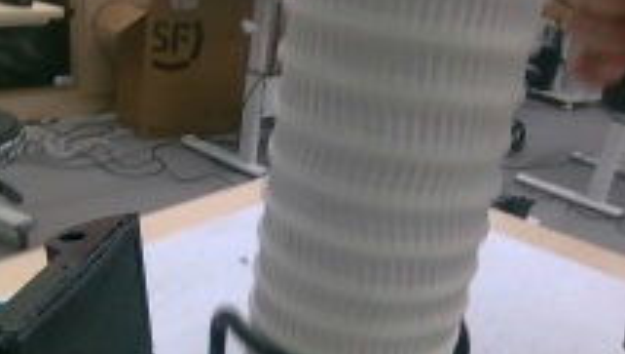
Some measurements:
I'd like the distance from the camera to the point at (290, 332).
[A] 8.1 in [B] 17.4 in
A
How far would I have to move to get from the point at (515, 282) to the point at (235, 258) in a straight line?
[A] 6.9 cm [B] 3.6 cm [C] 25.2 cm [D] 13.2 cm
C
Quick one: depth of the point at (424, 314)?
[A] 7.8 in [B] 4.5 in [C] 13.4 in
A
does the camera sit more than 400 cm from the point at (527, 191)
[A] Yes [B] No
B
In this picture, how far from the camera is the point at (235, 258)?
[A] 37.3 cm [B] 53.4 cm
B
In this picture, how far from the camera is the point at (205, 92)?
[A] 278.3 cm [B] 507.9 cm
A
